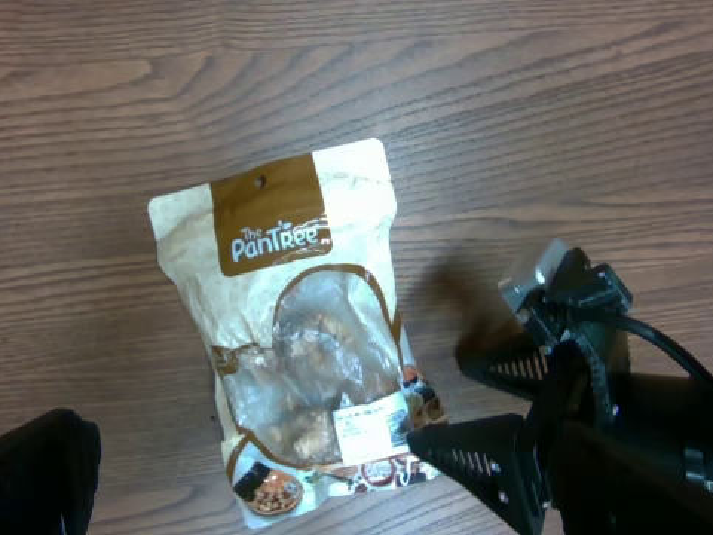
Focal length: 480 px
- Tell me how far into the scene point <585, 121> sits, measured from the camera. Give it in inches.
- 14.0 inches
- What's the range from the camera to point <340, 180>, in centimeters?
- 29.7 centimeters
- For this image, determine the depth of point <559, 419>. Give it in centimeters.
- 23.2 centimeters
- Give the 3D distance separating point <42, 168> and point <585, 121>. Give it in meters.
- 0.371 meters
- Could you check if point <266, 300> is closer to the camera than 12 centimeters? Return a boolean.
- false
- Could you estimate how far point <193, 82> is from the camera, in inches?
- 12.0 inches
